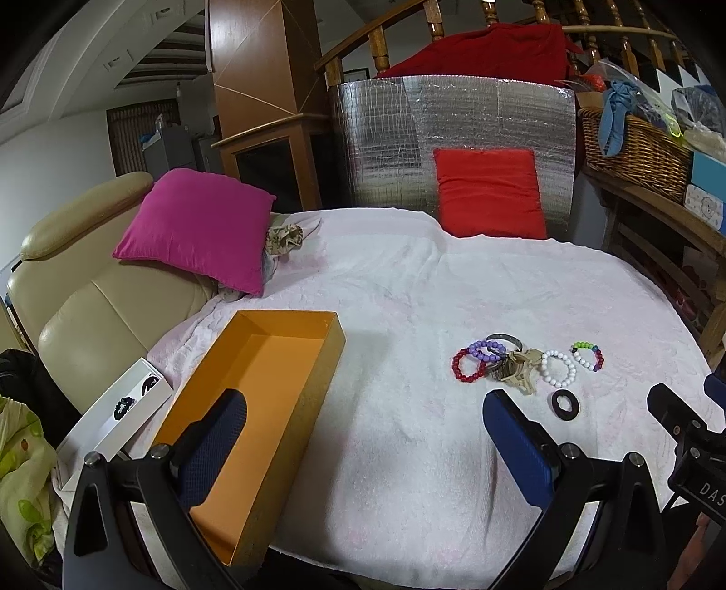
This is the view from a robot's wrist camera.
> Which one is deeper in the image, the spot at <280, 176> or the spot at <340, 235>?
The spot at <280, 176>.
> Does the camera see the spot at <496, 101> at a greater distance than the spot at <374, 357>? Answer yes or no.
Yes.
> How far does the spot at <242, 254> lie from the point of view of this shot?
64.3 centimeters.
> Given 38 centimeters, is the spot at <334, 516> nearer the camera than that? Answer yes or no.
Yes.
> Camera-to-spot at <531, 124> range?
76.2 centimeters.
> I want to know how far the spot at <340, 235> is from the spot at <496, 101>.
84.2 centimeters.
